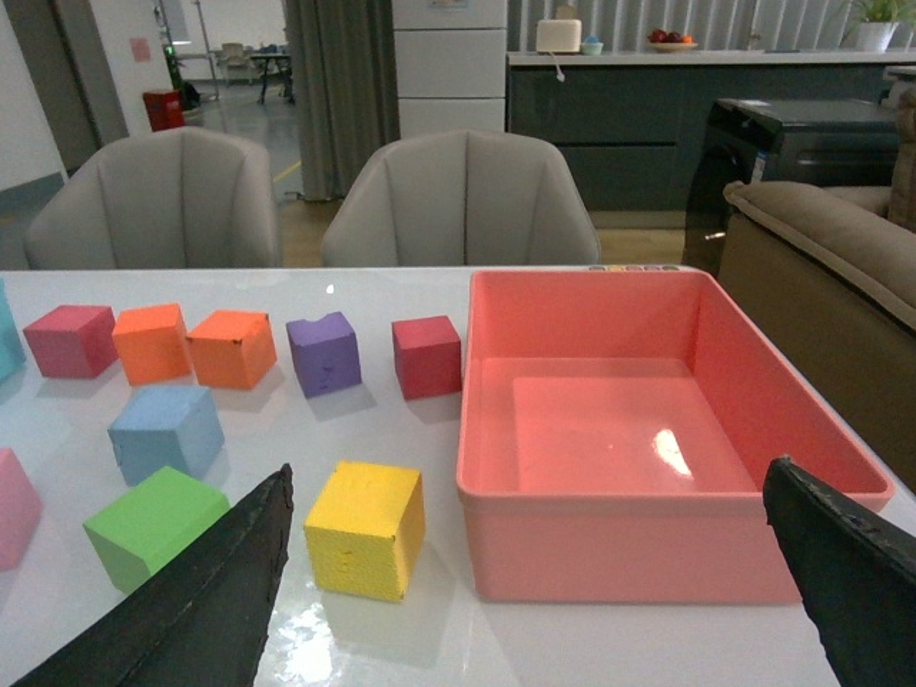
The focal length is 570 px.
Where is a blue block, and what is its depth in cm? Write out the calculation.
Position in the image: (169, 425)
Edge pixels: (111, 438), (220, 426)
Span in pixels = √((220 - 111)² + (438 - 426)²) = 110 px
Actual span ≈ 8.6 cm
Depth = focal length · actual span / span in pixels = 570 · 8.6 / 110 = 44.6 cm
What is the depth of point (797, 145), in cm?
162.6
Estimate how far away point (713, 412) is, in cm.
54.3
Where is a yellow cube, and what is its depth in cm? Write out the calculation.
Position in the image: (367, 521)
Edge pixels: (354, 593), (375, 466)
Span in pixels = √((375 - 354)² + (593 - 466)²) = 129 px
Actual span ≈ 8.3 cm
Depth = focal length · actual span / span in pixels = 570 · 8.3 / 129 = 36.7 cm
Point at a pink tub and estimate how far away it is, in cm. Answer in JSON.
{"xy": [631, 408], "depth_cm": 55.4}
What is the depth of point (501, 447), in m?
0.511
